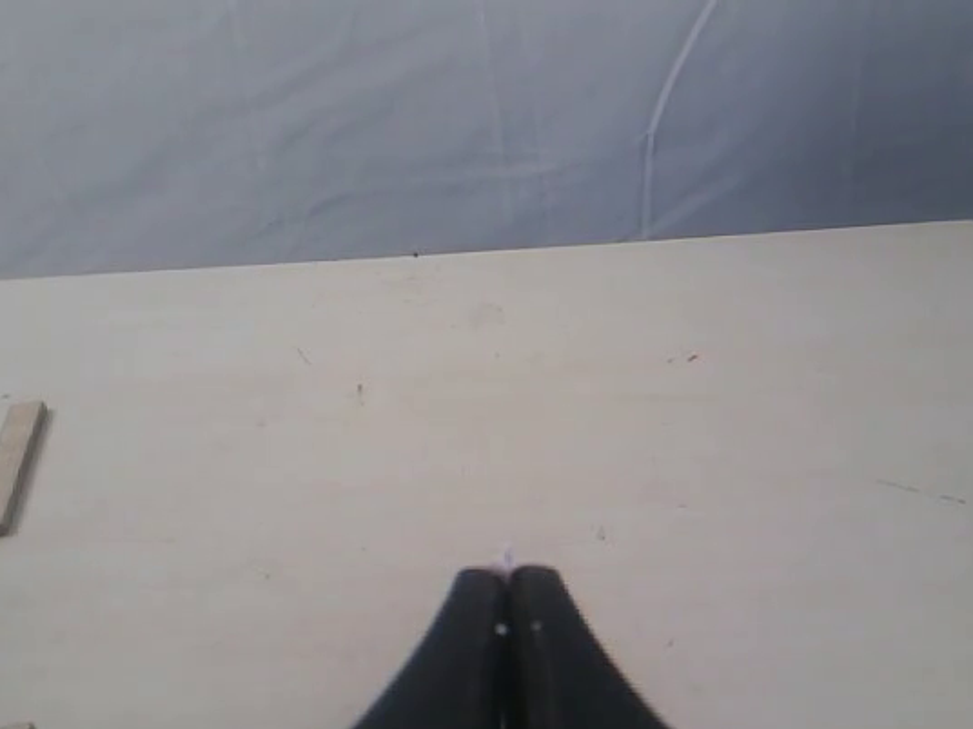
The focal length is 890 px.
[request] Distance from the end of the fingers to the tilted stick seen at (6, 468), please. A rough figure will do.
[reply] 45 centimeters
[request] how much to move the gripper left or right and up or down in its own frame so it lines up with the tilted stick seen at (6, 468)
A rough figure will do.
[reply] left by 26 centimeters / down by 13 centimeters
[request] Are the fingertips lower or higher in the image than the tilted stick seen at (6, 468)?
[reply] lower
